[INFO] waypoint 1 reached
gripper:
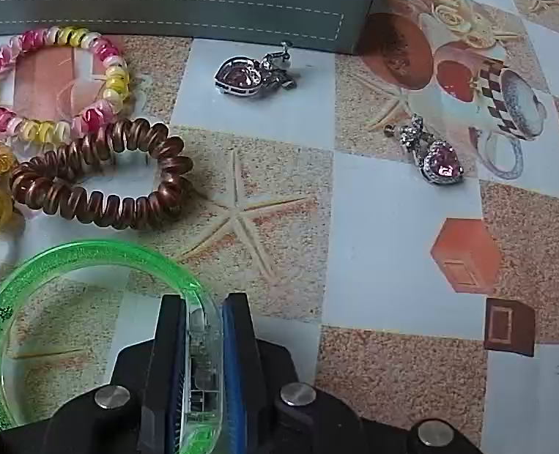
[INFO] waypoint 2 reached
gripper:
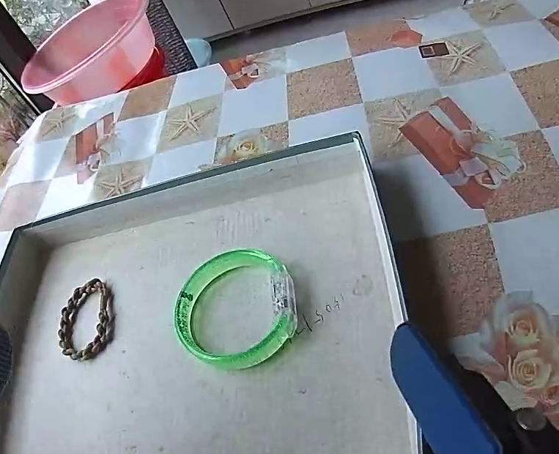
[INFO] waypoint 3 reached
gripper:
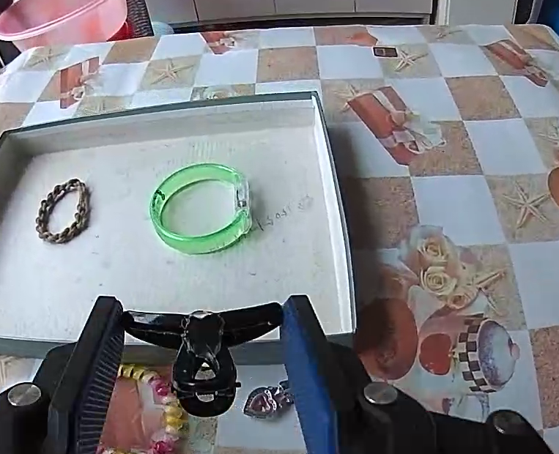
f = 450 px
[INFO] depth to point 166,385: 9.6 inches
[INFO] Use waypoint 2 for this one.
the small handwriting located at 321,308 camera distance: 10.0 inches
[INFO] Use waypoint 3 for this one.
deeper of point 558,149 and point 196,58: Point 196,58
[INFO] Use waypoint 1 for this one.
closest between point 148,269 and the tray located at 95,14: Point 148,269
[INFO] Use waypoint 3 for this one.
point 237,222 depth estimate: 11.7 inches
